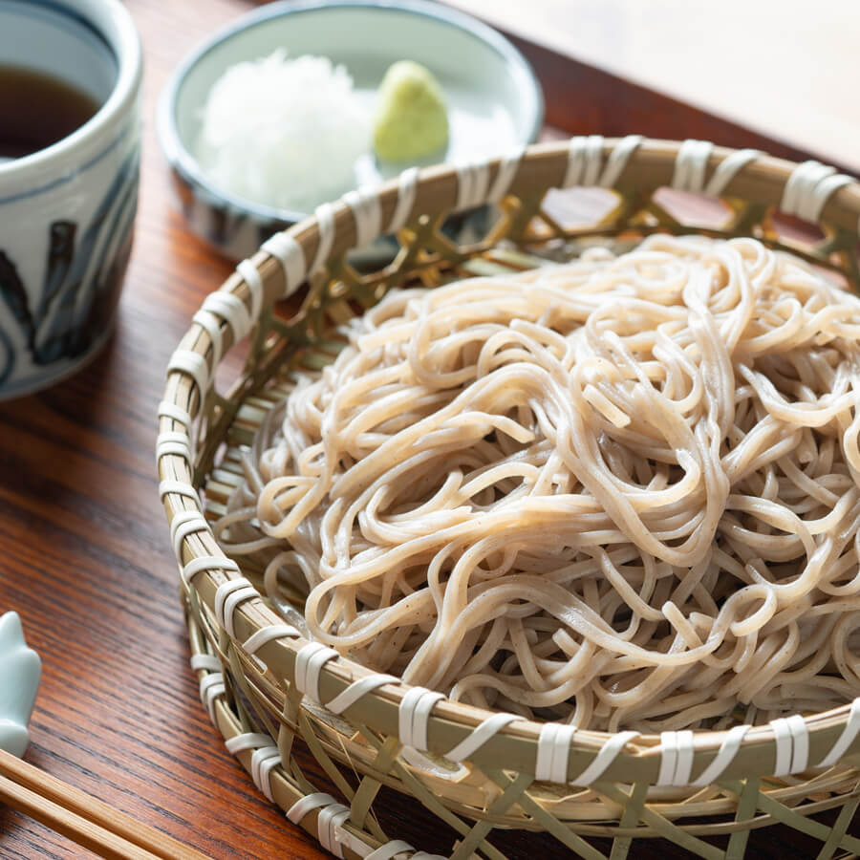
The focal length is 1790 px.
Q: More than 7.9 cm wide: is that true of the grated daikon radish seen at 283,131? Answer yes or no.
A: no
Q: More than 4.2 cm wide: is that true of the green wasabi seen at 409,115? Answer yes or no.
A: no
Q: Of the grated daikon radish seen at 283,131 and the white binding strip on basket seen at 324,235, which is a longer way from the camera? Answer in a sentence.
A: It would be the grated daikon radish.
